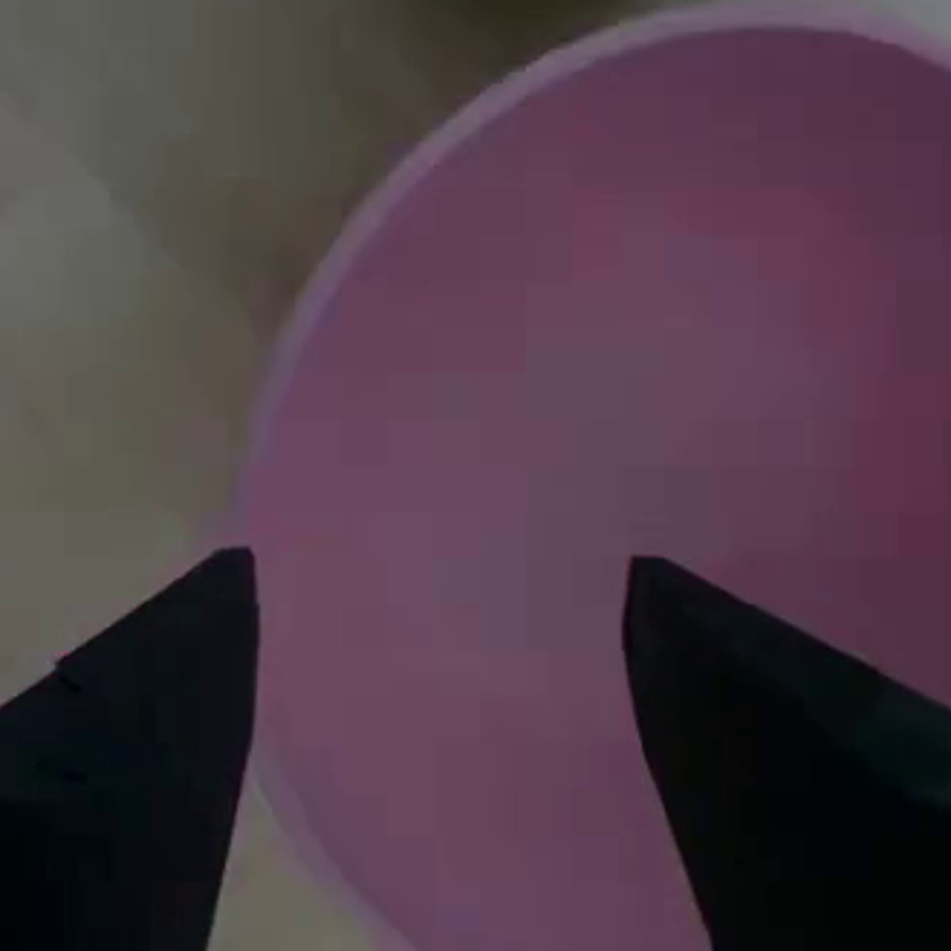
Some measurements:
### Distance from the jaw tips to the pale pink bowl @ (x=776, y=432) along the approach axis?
Approx. 7.5 cm.

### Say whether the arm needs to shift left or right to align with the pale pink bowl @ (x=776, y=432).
Right.

